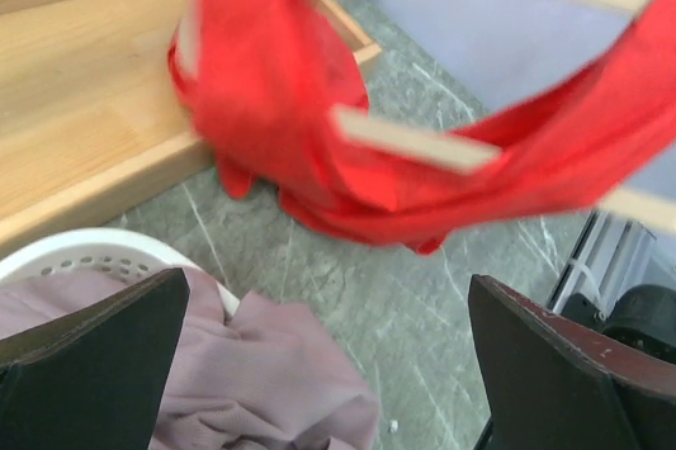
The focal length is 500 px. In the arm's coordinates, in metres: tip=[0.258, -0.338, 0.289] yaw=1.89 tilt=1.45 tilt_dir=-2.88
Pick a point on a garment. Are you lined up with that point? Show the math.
Garment: at (266, 88)
Where the gripper would land, going straight down: (238, 380)
Offset right in the image ≈ -0.007 m (measured parallel to the ground, though from here the point appears right of the landing spot)
Offset up in the image ≈ 0.188 m
Image right, in the arm's axes = (cos(yaw), sin(yaw)) = (cos(1.89), sin(1.89)) = (-0.314, 0.949)
Image up, in the arm's axes = (-sin(yaw), cos(yaw)) = (-0.949, -0.314)
Move = offset right × image right + offset up × image up = -0.007 × (-0.314, 0.949) + 0.188 × (-0.949, -0.314) = (-0.176, -0.066) m
Target = tip + move = (0.258, -0.338) + (-0.176, -0.066) = (0.082, -0.404) m
Distance to move = √((-0.176)² + (-0.066)²) = 0.188 m
Lined up (within 0.02 m)? 0.188 ≥ 0.02, so no
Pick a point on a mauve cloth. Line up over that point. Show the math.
Mauve cloth: at (266, 425)
Where the gripper would land, going straight down: (238, 380)
Offset right in the image ≈ 0.017 m
Offset up in the image ≈ -0.021 m
Image right, in the arm's axes = (cos(yaw), sin(yaw)) = (cos(1.89), sin(1.89)) = (-0.314, 0.949)
Image up, in the arm's axes = (-sin(yaw), cos(yaw)) = (-0.949, -0.314)
Move = offset right × image right + offset up × image up = 0.017 × (-0.314, 0.949) + (-0.021) × (-0.949, -0.314) = (0.015, 0.023) m
Target = tip + move = (0.258, -0.338) + (0.015, 0.023) = (0.273, -0.315) m
Distance to move = √(0.015² + 0.023²) = 0.027 m
Lined up already (within 0.02 m)? 0.027 ≥ 0.02, so no
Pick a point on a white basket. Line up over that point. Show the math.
White basket: at (126, 254)
Where the gripper would land, going straight down: (238, 380)
Offset right in the image ≈ -0.071 m
Offset up in the image ≈ 0.089 m
Image right, in the arm's axes = (cos(yaw), sin(yaw)) = (cos(1.89), sin(1.89)) = (-0.314, 0.949)
Image up, in the arm's axes = (-sin(yaw), cos(yaw)) = (-0.949, -0.314)
Move = offset right × image right + offset up × image up = -0.071 × (-0.314, 0.949) + 0.089 × (-0.949, -0.314) = (-0.062, -0.095) m
Target = tip + move = (0.258, -0.338) + (-0.062, -0.095) = (0.196, -0.433) m
Distance to move = √((-0.062)² + (-0.095)²) = 0.113 m
Lined up already (within 0.02 m)? 0.113 ≥ 0.02, so no
